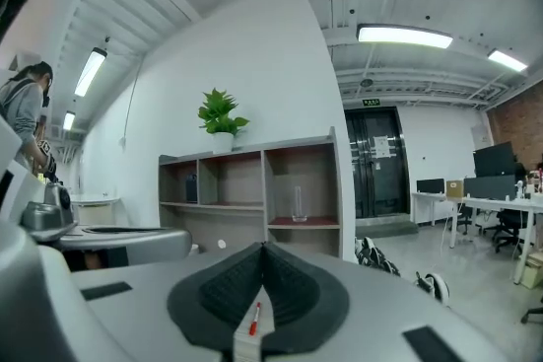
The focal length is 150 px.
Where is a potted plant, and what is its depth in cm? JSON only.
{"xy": [214, 110], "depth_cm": 55.3}
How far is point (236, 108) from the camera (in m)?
0.716
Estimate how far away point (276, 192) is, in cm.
62.9
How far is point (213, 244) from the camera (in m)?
0.716
